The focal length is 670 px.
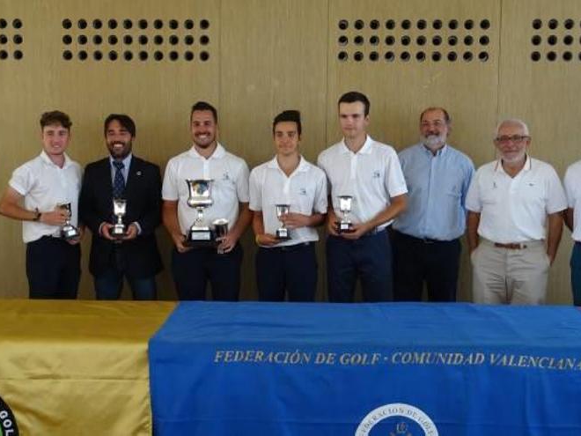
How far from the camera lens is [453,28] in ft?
15.6

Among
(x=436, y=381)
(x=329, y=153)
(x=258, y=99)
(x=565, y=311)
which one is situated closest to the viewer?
(x=436, y=381)

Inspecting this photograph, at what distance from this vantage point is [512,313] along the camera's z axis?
271 cm

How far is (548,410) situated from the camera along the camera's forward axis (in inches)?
87.9

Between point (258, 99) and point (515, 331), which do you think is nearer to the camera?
point (515, 331)

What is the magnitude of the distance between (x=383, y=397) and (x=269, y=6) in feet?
10.8

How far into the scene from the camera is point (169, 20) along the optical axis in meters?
4.78

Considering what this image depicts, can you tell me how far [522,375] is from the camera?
222 cm

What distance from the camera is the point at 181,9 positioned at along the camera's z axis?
15.7 ft

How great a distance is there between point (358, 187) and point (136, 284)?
1490mm

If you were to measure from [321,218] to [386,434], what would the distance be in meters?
1.85

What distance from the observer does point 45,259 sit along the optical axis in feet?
12.7

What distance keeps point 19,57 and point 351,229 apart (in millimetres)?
2784

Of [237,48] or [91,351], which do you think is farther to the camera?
[237,48]

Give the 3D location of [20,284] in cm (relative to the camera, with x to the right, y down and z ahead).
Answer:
(-201, 50, 496)

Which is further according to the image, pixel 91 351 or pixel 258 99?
pixel 258 99

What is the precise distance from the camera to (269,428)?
2241 millimetres

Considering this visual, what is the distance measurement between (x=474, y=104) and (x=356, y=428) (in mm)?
3156

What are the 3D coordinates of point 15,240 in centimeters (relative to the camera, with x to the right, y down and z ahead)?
(-204, 17, 493)

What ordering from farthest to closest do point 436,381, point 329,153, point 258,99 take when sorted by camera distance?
point 258,99, point 329,153, point 436,381

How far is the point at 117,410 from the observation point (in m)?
2.25

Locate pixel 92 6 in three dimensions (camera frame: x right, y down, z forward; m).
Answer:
(-1.41, -1.51, 4.77)

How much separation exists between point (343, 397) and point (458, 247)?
2229 mm
